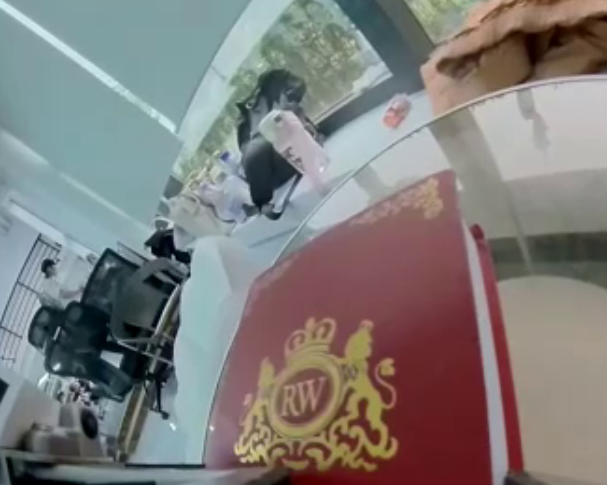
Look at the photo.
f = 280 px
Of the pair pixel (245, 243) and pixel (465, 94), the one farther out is pixel (245, 243).
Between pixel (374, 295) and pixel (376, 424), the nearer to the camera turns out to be pixel (376, 424).
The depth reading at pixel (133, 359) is 196.6 cm.
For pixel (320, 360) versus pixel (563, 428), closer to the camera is pixel (320, 360).
